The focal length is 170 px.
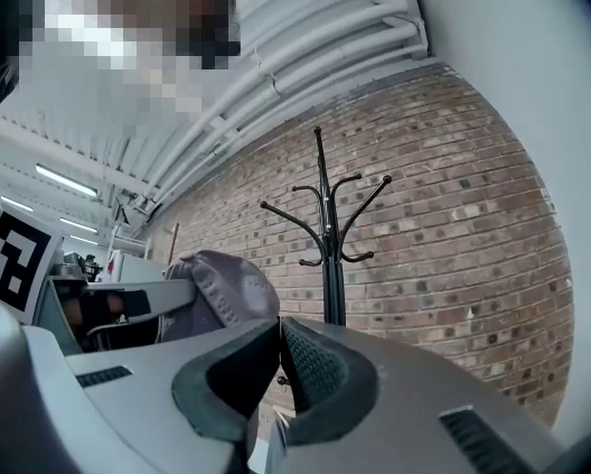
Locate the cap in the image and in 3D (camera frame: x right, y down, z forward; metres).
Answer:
(226, 286), at (-0.070, 0.051, 0.162)

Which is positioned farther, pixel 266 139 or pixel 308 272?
pixel 266 139

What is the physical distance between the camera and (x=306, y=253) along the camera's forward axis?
2.660 feet

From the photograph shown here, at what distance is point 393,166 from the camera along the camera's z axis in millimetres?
693

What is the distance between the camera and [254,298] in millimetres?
171

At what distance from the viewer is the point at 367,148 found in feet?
2.570

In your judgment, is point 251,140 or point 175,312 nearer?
point 175,312

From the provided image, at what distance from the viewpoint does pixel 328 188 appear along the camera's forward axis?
52.0 centimetres

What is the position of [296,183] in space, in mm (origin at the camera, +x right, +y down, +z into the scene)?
(6, -315, 964)

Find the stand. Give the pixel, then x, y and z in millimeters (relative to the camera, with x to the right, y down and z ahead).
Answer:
(330, 245), at (97, 25, 463)

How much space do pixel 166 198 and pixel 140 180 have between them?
2.369 ft

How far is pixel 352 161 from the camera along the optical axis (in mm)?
812

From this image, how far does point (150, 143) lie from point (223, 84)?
129.9cm

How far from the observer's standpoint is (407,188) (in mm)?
639

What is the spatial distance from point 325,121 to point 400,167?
61.4cm

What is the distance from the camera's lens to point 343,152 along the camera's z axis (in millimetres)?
852

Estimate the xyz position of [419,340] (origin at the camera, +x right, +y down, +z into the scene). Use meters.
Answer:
(0.444, 0.363, 0.483)

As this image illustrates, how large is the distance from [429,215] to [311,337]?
2.371 ft

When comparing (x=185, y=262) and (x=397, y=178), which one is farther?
(x=397, y=178)
